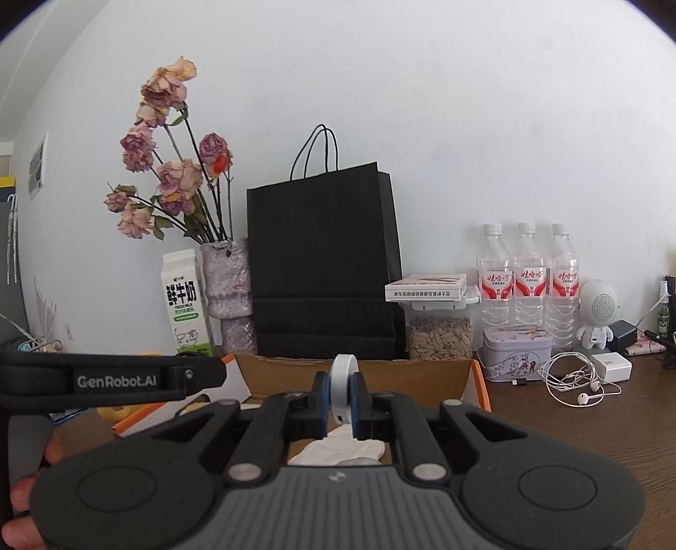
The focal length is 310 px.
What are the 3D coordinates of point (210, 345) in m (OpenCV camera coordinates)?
(-0.249, 0.078, 0.573)

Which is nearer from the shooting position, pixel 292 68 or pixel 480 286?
pixel 480 286

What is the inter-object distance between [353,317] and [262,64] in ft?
1.995

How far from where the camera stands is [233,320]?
0.580 metres

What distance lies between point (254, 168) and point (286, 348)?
385 mm

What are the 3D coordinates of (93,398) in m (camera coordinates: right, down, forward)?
(-0.075, 0.028, 0.071)

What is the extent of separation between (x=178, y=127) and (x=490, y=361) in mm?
879

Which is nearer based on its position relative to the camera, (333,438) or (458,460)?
(458,460)

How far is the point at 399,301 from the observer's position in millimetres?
393

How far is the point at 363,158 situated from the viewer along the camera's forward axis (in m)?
0.535

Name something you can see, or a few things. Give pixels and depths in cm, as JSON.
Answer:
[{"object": "thin white round disc", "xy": [342, 386], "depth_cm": 12.2}, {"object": "seed jar", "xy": [438, 334], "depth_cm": 43.7}, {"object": "tin", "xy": [517, 354], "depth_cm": 38.8}]

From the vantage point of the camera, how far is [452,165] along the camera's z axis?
1.590ft

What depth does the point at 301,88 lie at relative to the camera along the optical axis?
0.537m

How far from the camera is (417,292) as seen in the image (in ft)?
1.252

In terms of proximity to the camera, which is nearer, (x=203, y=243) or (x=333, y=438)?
(x=333, y=438)

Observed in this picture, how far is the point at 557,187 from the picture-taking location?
1.390ft

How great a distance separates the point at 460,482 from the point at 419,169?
0.545 m

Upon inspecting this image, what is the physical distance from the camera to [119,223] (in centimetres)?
47.3
